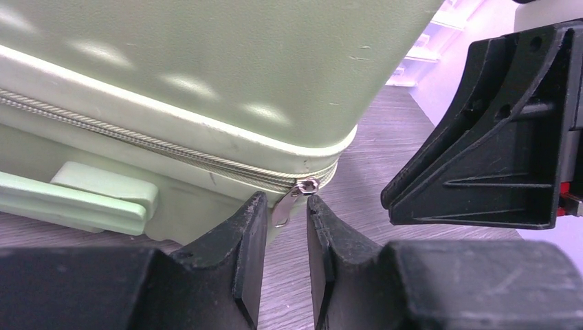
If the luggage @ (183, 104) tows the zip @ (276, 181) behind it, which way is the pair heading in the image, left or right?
left
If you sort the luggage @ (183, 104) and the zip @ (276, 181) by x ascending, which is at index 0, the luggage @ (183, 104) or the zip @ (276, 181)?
the luggage
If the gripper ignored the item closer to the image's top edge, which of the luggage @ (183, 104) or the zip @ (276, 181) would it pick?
the zip
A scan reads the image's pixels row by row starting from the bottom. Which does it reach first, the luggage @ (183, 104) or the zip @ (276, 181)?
the zip
